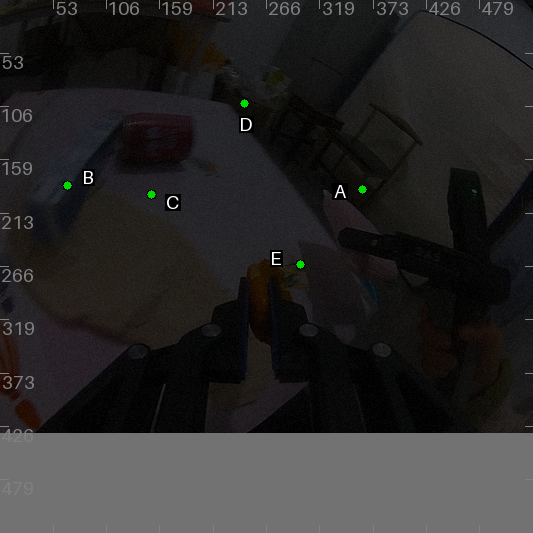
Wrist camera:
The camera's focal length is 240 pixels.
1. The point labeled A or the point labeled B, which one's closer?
The point labeled B
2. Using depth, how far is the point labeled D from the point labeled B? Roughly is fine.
1.5 metres
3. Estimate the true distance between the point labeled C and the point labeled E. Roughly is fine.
0.2 metres
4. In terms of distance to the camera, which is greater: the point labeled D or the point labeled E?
The point labeled D
